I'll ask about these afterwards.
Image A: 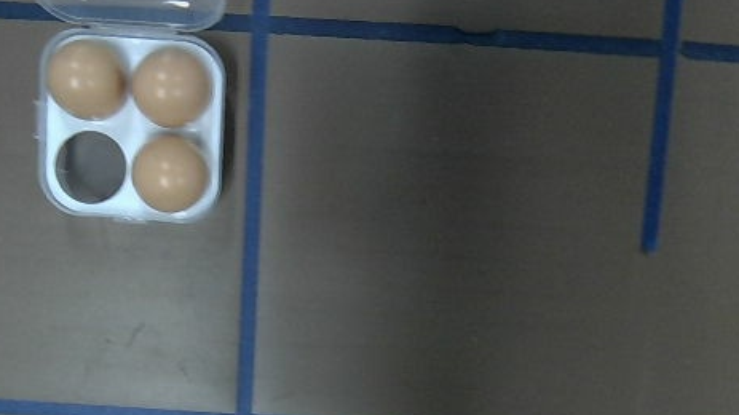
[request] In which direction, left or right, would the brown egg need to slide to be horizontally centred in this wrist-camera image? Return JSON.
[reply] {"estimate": "right"}
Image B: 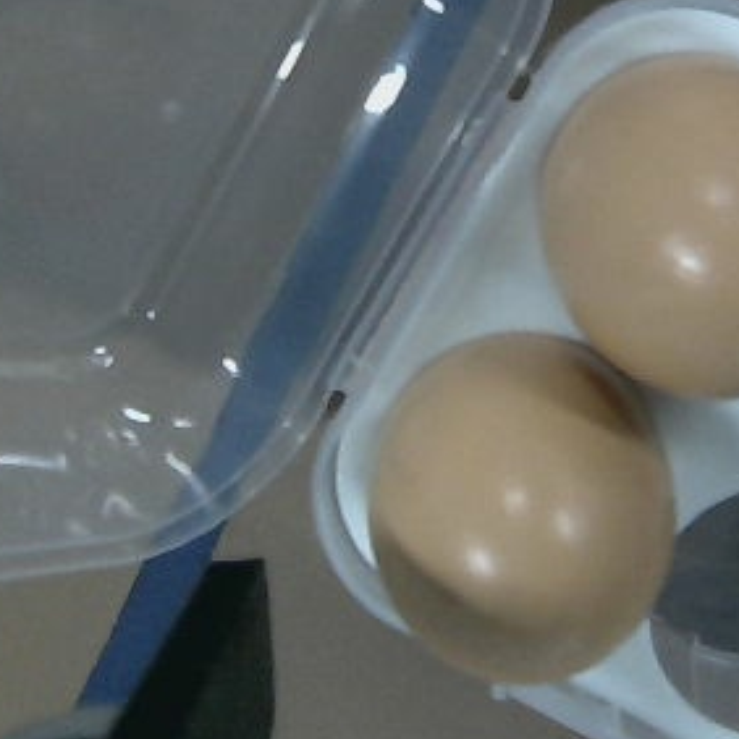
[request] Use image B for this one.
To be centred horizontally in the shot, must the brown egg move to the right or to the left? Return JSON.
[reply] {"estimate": "left"}
